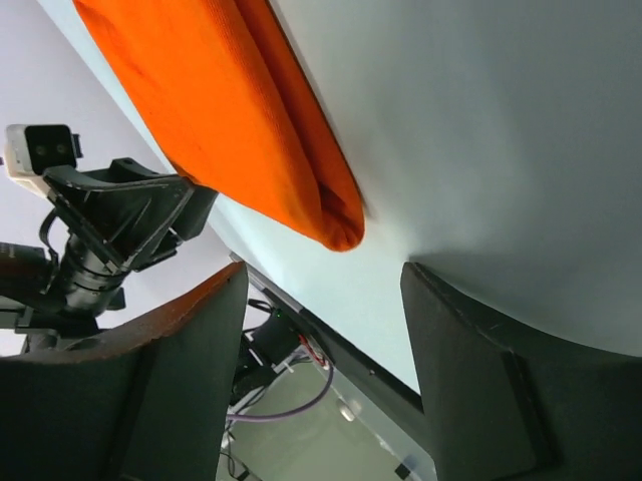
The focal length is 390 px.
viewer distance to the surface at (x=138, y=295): 76.2 centimetres
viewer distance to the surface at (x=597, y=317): 9.6 centimetres
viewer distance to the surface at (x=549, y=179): 8.3 centimetres
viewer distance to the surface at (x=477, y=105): 8.5 centimetres
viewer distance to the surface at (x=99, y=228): 28.5 centimetres
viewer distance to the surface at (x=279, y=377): 57.1 centimetres
